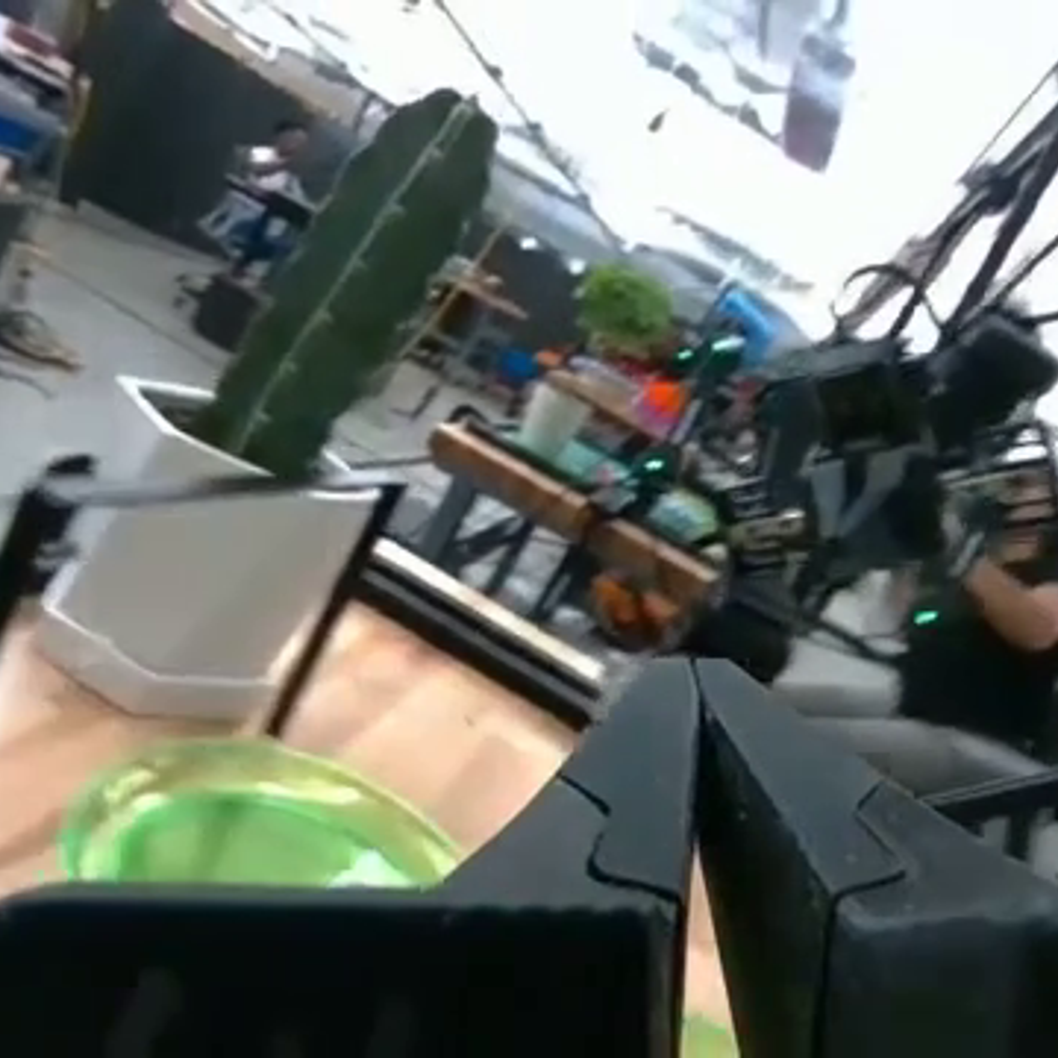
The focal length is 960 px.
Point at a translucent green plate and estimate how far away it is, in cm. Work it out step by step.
Pixel: (227, 809)
Opposite edges: (72, 807), (425, 817)
Apparent span = √((425 - 72)² + (817 - 807)²) = 353 px
Physical span ≈ 13.7 cm
Depth = focal length × physical span / apparent span = 960 × 13.7 / 353 = 37.3 cm
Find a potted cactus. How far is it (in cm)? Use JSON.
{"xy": [186, 598], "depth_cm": 48.0}
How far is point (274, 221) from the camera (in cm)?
536.0
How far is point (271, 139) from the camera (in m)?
5.286
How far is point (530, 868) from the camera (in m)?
0.060
